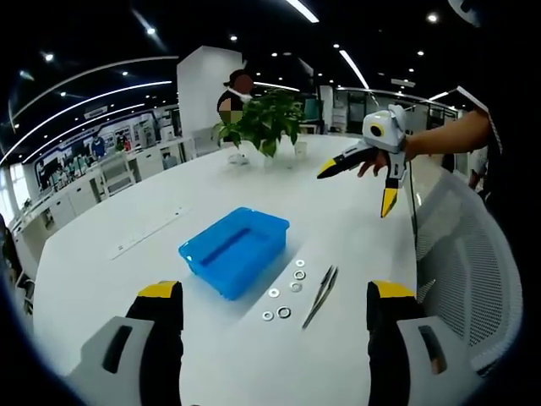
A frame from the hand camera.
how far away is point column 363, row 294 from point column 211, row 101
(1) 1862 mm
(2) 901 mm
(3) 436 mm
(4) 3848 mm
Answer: 4
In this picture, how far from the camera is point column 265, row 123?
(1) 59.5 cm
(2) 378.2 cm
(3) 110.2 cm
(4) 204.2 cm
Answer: 1
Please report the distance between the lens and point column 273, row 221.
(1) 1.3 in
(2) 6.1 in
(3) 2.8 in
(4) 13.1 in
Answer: 4
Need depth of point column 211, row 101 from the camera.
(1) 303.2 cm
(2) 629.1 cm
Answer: 1
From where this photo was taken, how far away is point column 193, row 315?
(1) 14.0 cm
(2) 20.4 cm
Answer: 2
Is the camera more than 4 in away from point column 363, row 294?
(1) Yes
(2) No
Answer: 1
